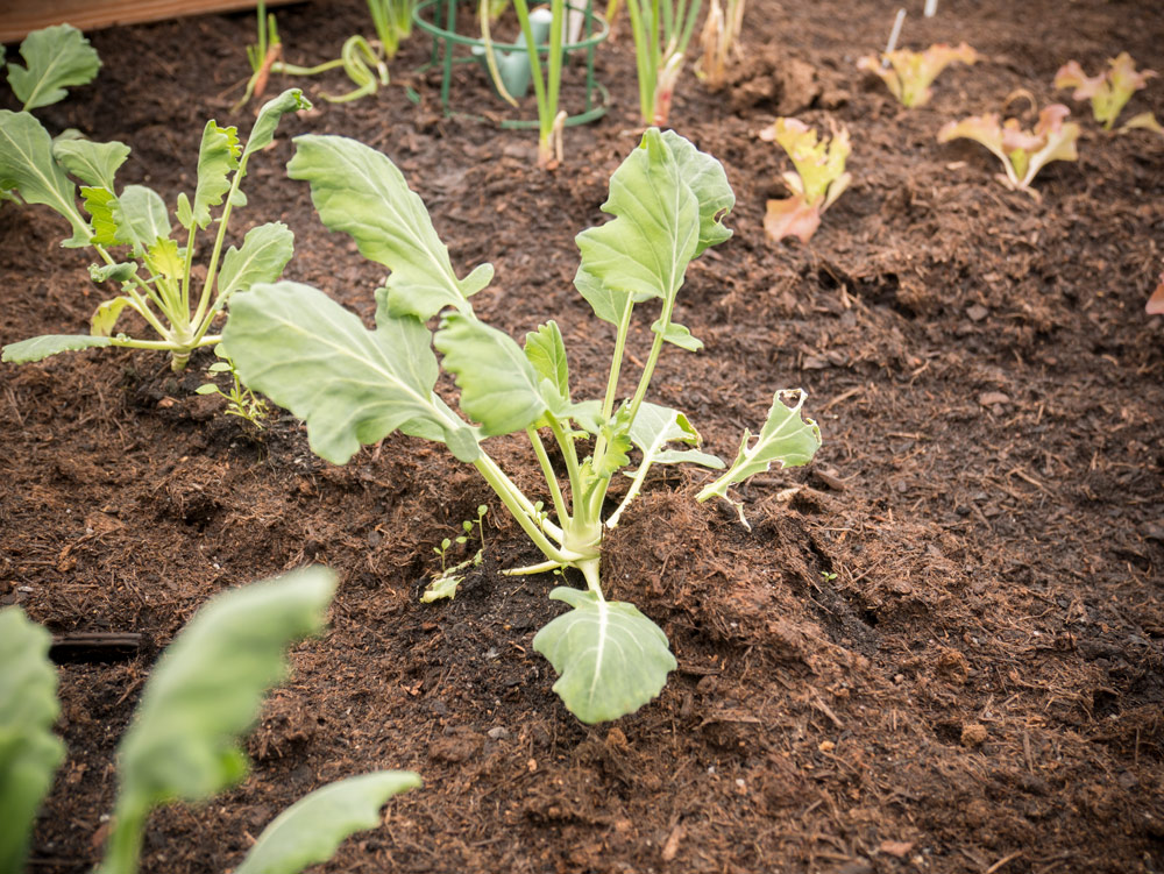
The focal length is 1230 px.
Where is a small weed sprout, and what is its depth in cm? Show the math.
Pixel: (456, 570)
Edges: (430, 603), (487, 506)
Size in pixels = √((487 − 430)² + (603 − 506)²) = 113 px
True size ≈ 5.5 cm
Depth = focal length × true size ÷ size in pixels = 1230 × 5.5 ÷ 113 = 59.9 cm
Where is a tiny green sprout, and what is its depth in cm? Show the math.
Pixel: (235, 393)
Edges: (211, 364), (262, 428)
Size in pixels = √((262 − 211)² + (428 − 364)²) = 82 px
True size ≈ 4.5 cm
Depth = focal length × true size ÷ size in pixels = 1230 × 4.5 ÷ 82 = 67.5 cm
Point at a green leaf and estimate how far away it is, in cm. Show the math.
Pixel: (340, 368)
Edges: (231, 314), (475, 442)
Size in pixels = √((475 − 231)² + (442 − 314)²) = 276 px
True size ≈ 11.0 cm
Depth = focal length × true size ÷ size in pixels = 1230 × 11.0 ÷ 276 = 49.0 cm
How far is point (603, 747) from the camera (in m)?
0.531
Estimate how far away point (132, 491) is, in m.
0.650
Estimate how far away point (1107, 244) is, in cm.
89.2
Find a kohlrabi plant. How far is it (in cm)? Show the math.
Pixel: (512, 379)
Edges: (289, 165), (675, 663)
Size in pixels = √((675 − 289)² + (663 − 165)²) = 630 px
True size ≈ 26.9 cm
Depth = focal length × true size ÷ size in pixels = 1230 × 26.9 ÷ 630 = 52.5 cm
